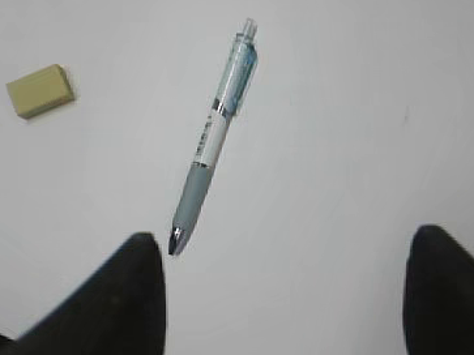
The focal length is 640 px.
**Not the pixel distance, the real one: how far is the pen near (242, 63) from the eraser near (42, 90)?
A. 46.9 centimeters
B. 29.5 centimeters
C. 11.7 centimeters
D. 18.6 centimeters**
C

**Along the viewing direction, how far away is the eraser near (42, 90)?
A. 98.7 centimeters
B. 23.1 centimeters
C. 60.8 centimeters
D. 37.5 centimeters**
D

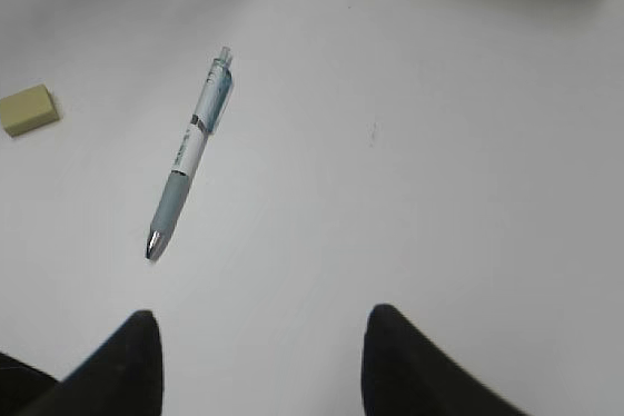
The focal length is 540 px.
**Not the pixel distance, the real one: how far is the pen near (219, 82) from the eraser near (27, 110)?
A. 11.7 centimeters
B. 8.3 centimeters
C. 5.9 centimeters
D. 4.1 centimeters**
A

**Along the viewing direction, how far away is the eraser near (27, 110)?
A. 18.8 centimeters
B. 33.2 centimeters**
B

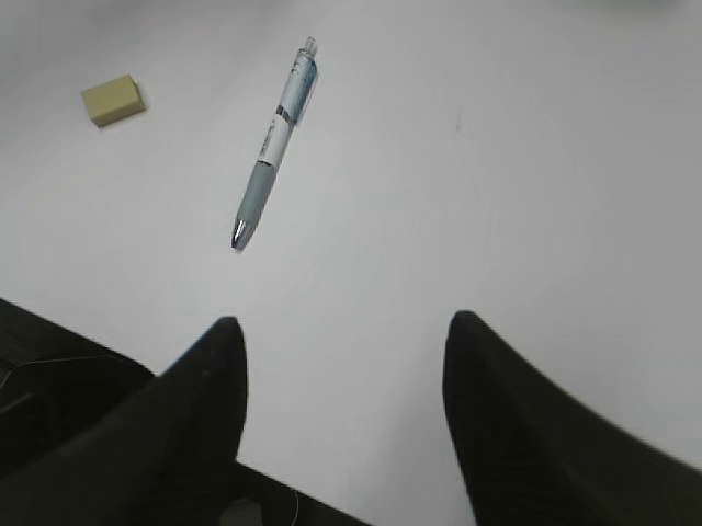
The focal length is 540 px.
**Not the pixel distance, the real one: how far is the pen near (303, 73) from the eraser near (115, 99)?
A. 3.9 centimeters
B. 6.7 centimeters
C. 19.8 centimeters
D. 11.5 centimeters**
D

**Along the viewing direction, how far away is the pen near (303, 73)?
A. 66.4 centimeters
B. 34.0 centimeters**
B

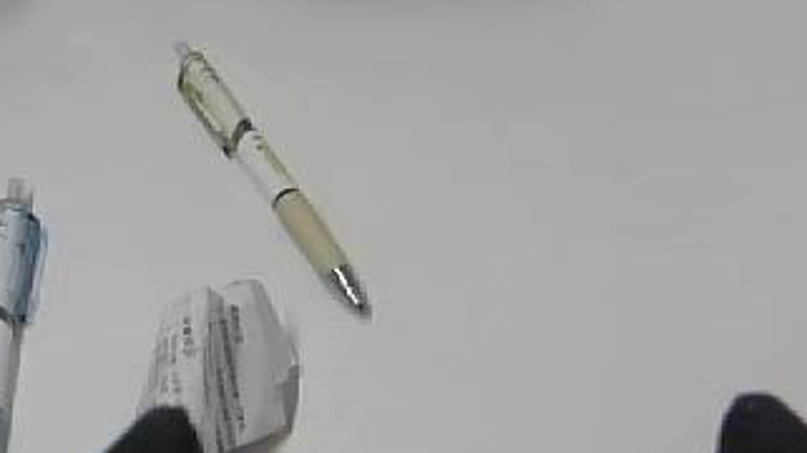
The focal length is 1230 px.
**Not the pixel distance, the real one: how far is the paper near (222, 358) from the beige pen near (222, 114)?
A. 19.7 centimeters
B. 12.4 centimeters**
B

**Along the viewing direction, how far away is the paper near (222, 358)?
A. 36.1 centimeters
B. 17.3 centimeters**
A

